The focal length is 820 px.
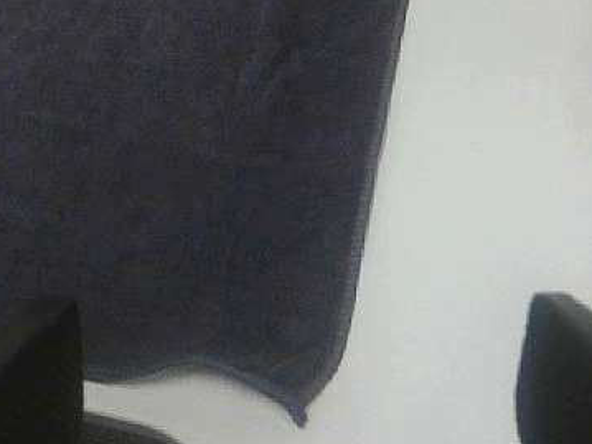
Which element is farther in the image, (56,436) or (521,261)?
(521,261)

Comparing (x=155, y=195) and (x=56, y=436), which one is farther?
(x=155, y=195)

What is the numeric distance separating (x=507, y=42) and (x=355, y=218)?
0.430 feet

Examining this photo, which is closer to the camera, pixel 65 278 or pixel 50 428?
pixel 50 428

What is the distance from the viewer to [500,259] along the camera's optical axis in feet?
1.203

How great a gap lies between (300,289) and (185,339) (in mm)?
53

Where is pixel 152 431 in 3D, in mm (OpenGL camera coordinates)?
(-57, -83, -343)

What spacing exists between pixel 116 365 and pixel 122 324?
17mm

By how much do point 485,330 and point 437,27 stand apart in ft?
0.540

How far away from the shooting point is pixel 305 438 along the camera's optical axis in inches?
13.19

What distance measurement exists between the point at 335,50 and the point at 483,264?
0.438 feet

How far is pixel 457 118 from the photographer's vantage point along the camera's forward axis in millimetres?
400

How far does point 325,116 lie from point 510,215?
0.324 ft

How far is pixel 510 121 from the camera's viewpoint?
0.399 meters

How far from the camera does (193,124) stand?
40.0cm

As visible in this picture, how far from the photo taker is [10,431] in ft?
0.316

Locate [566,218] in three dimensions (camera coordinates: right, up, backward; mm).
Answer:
(122, 2, -375)

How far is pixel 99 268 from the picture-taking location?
1.206 feet

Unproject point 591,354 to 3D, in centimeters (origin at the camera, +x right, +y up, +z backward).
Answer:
(3.4, -1.5, -9.9)

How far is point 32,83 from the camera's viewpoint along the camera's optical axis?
41.2 cm

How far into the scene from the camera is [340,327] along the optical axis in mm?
354
